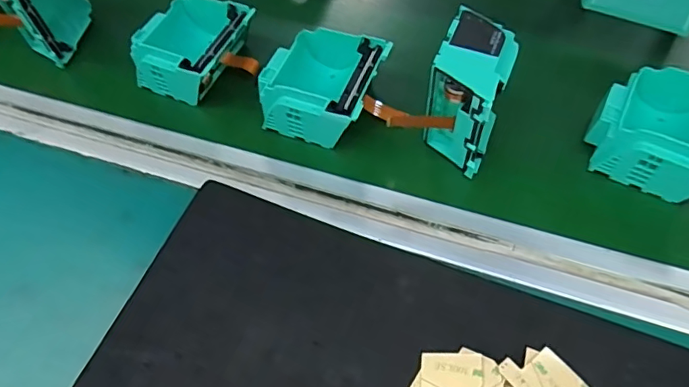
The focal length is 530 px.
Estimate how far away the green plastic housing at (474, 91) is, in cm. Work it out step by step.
Endpoints: (488, 18), (443, 156)
Actual size ≈ 9.1 cm
Size in the image = √((488 − 443)² + (156 − 18)²) = 145 px
Depth = focal length × actual size ÷ size in the image = 530 × 9.1 ÷ 145 = 33.3 cm
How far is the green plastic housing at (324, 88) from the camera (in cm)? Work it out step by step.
Endpoints: (338, 31), (302, 140)
Actual size ≈ 8.0 cm
Size in the image = √((338 − 302)² + (140 − 31)²) = 115 px
Depth = focal length × actual size ÷ size in the image = 530 × 8.0 ÷ 115 = 36.9 cm
